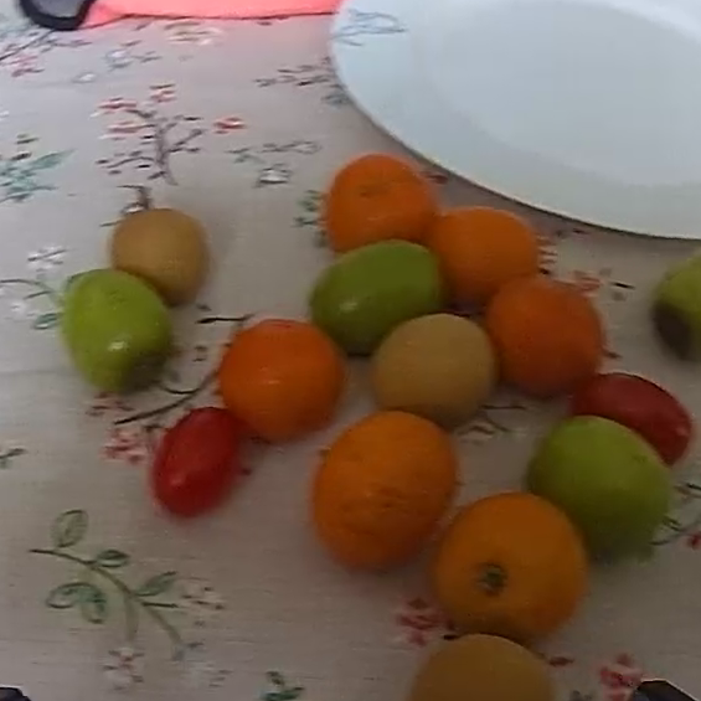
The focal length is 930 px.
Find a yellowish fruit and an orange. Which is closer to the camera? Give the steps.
Yellowish fruit: at (483, 697), depth ~ 16.8 cm
Orange: at (386, 479), depth ~ 19.0 cm
Compare the depths: 16.8 < 19.0
Closer to the camera: yellowish fruit
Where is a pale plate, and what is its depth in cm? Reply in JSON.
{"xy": [593, 87], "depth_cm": 32.2}
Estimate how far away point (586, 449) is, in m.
0.196
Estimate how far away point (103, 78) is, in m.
0.328
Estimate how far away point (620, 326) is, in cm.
25.1
